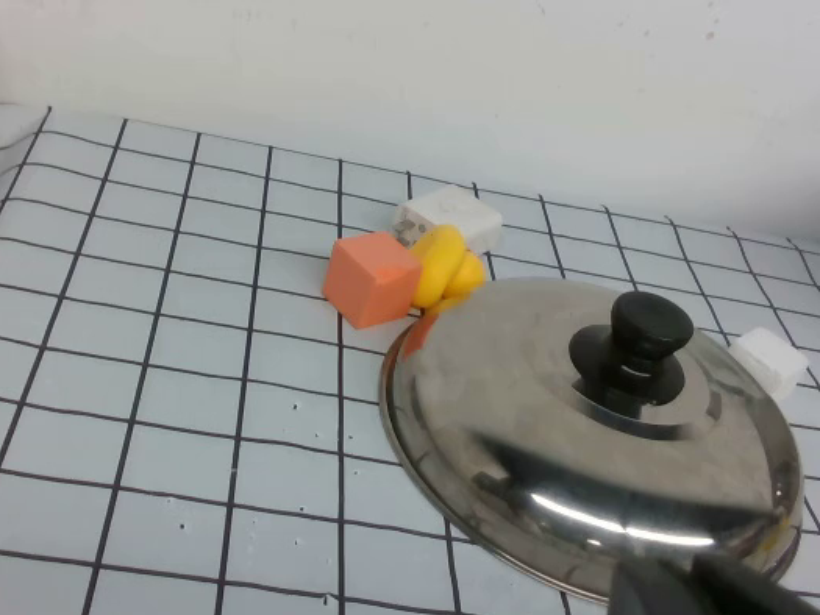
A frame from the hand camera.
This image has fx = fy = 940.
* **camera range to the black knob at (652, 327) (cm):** 43.6
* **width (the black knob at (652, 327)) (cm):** 3.7
